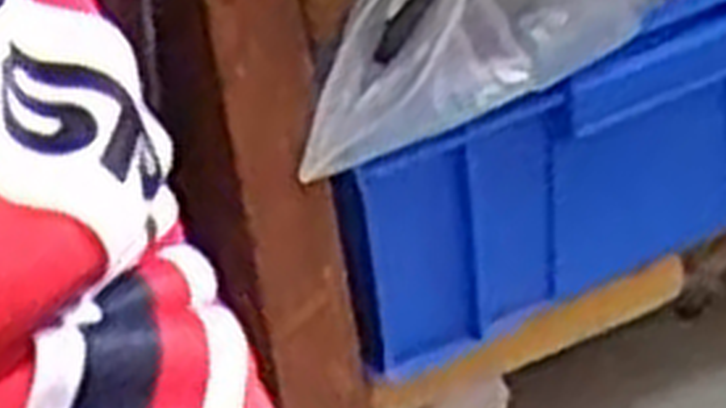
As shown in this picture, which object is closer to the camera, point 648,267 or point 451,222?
point 451,222

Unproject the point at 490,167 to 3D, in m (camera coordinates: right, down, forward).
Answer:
(0.059, -0.017, 0.864)

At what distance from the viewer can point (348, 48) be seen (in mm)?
791

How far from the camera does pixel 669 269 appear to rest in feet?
3.171

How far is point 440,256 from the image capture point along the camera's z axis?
878 mm

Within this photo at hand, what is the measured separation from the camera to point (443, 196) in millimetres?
867

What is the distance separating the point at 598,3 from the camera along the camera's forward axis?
0.836 m

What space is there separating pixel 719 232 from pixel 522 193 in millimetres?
150

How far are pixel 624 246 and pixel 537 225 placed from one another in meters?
0.067

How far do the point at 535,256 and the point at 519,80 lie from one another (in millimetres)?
106

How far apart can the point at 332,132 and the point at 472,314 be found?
0.476 feet

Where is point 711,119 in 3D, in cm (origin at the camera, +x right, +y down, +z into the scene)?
(17.6, -4.3, 95.1)

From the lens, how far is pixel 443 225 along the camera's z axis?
2.863 feet

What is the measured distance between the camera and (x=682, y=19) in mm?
917

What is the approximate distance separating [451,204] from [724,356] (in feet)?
1.175

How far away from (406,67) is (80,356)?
487 mm

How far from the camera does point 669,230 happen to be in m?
0.955

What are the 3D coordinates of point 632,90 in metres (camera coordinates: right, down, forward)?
(0.128, -0.054, 0.894)

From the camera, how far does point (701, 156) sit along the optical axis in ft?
3.134

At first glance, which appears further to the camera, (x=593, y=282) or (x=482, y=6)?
(x=593, y=282)
